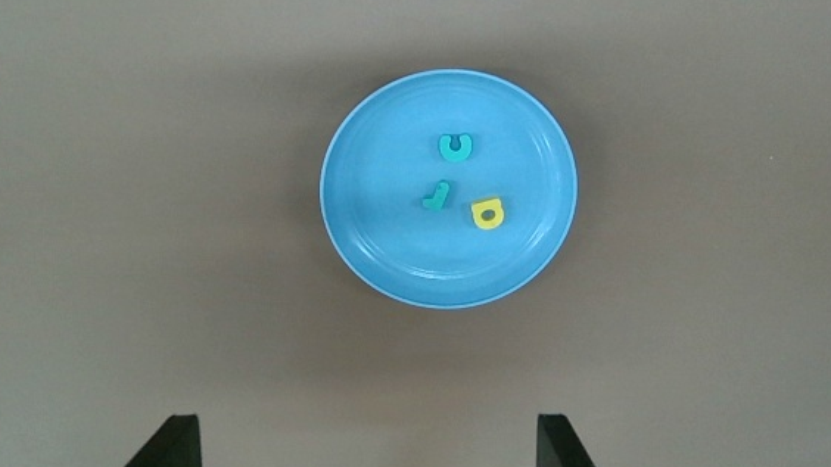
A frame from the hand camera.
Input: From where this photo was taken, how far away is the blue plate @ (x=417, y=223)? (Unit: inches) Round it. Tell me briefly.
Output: Around 18in.
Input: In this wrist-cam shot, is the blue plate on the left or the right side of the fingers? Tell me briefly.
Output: Hmm, right.
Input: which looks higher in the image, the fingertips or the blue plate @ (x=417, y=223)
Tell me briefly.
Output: In the image, the blue plate @ (x=417, y=223) appears higher than the fingertips.
